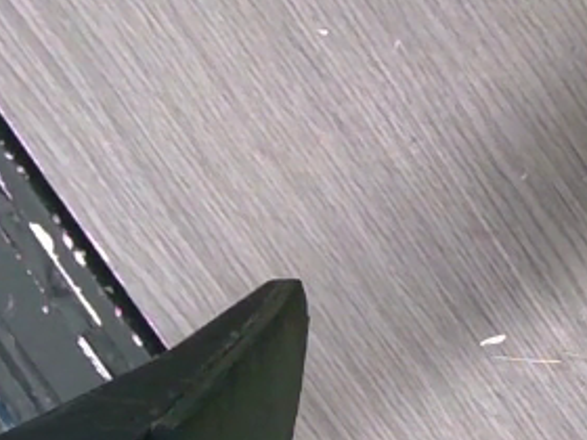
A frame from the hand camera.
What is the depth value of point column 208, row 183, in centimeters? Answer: ~31 cm
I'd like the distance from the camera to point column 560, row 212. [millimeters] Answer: ~272 mm
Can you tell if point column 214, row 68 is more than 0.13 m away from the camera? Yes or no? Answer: yes
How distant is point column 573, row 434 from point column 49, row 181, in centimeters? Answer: ~19 cm
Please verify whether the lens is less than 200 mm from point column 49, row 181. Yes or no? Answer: no
